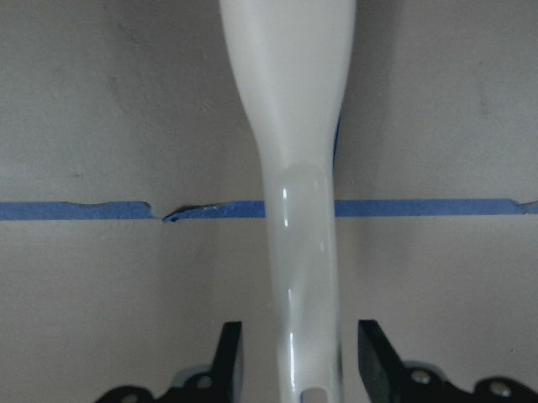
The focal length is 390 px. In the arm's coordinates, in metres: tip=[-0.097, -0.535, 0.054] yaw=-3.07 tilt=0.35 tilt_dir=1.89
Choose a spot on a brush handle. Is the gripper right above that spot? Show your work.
Brush handle: at (288, 45)
Where the gripper would land: (299, 343)
Error right in the image ≈ -0.004 m
Error up in the image ≈ 0.114 m
Image right, in the arm's axes = (cos(yaw), sin(yaw)) = (cos(-3.07), sin(-3.07)) = (-0.997, -0.072)
Image up, in the arm's axes = (-sin(yaw), cos(yaw)) = (0.072, -0.997)
Move = error right * image right + error up * image up = -0.004 * (-0.997, -0.072) + 0.114 * (0.072, -0.997) = (0.012, -0.113) m
Goal = tip + move = (-0.097, -0.535) + (0.012, -0.113) = (-0.085, -0.648) m
Distance to move = sqrt(0.012^2 + (-0.113)^2) = 0.114 m
Lined up (within 0.02 m)? 0.114 >= 0.02, so no
